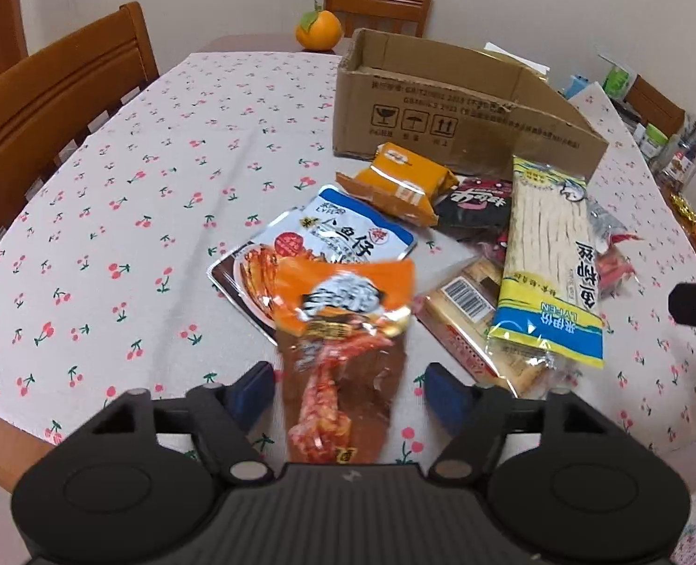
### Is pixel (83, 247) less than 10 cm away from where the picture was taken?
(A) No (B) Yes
(A)

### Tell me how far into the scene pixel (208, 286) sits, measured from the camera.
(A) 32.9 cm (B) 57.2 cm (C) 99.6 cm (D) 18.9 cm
(D)

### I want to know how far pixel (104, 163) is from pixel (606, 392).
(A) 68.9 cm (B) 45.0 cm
(B)

